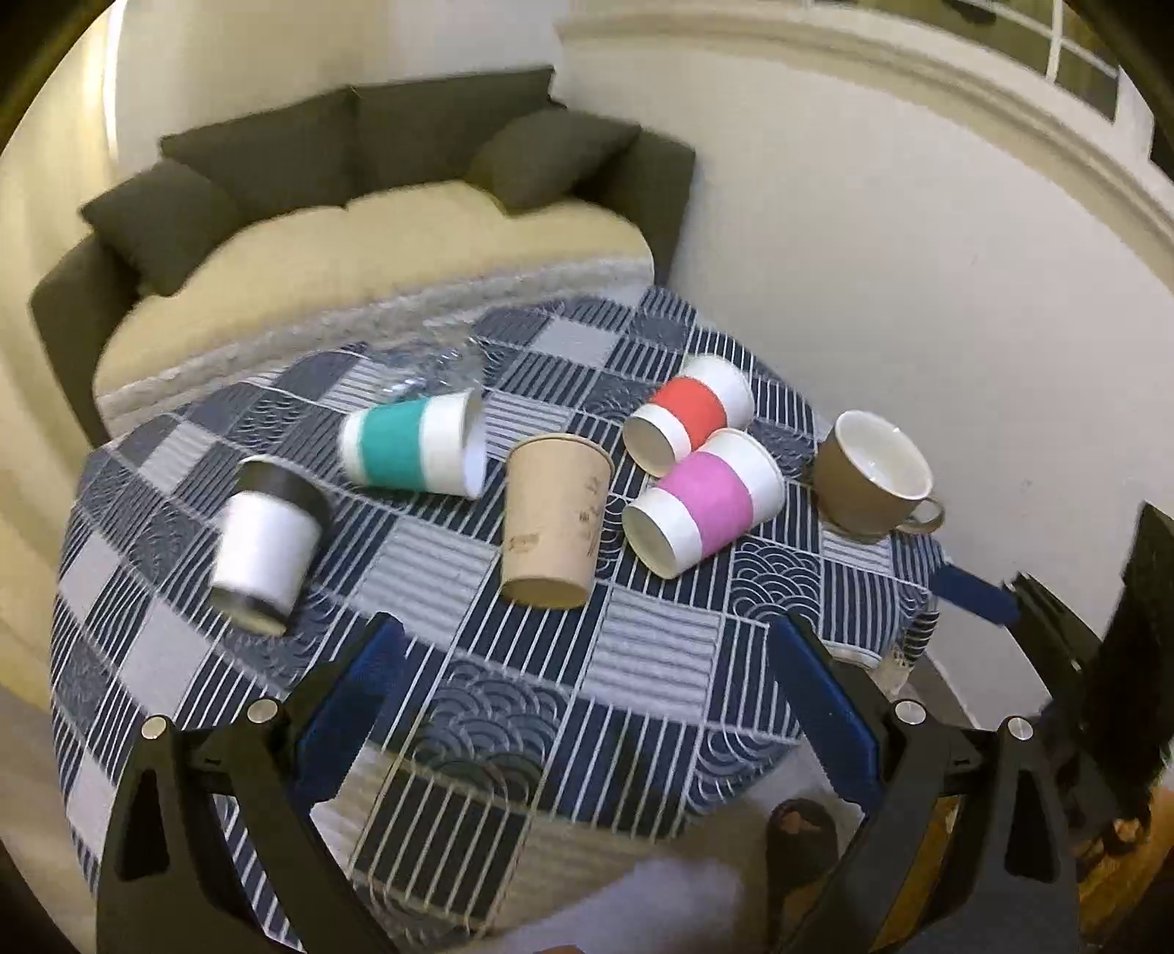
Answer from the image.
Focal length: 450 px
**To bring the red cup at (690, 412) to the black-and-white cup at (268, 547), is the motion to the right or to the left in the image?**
Left

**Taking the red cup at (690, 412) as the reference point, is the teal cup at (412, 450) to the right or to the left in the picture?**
Left

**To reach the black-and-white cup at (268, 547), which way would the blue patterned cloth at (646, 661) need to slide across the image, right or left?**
Left

